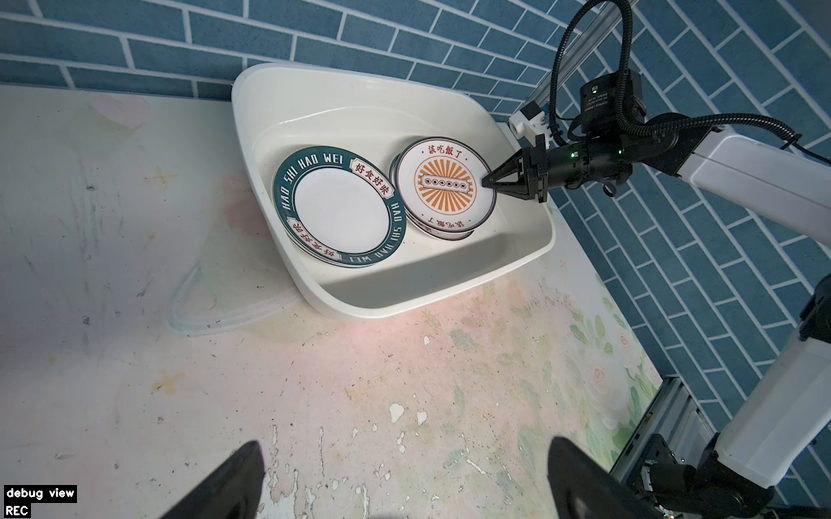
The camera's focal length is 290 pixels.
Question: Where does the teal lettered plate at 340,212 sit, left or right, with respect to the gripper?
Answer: Aligning the TCP with the teal lettered plate at 340,212 requires a shift to the left.

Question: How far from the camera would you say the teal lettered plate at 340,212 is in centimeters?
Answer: The teal lettered plate at 340,212 appears at a camera distance of 39 cm.

